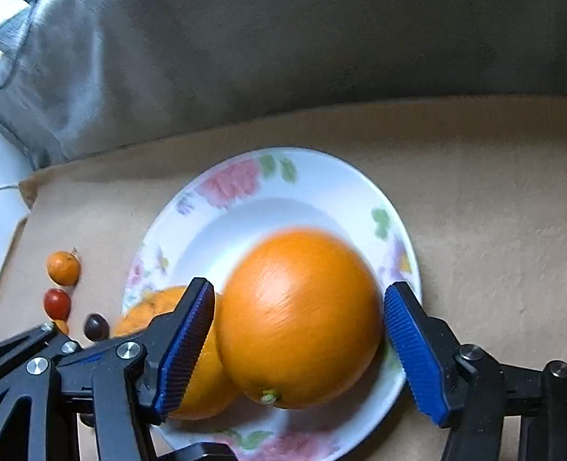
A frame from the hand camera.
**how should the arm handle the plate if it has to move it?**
keep it level, grip the rim gently

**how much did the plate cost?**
Can't tell the plate's price from a photo.

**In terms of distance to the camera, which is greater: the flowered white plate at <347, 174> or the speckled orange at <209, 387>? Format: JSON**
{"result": "flowered white plate"}

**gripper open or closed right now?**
It's open, with the two fingers spread apart.

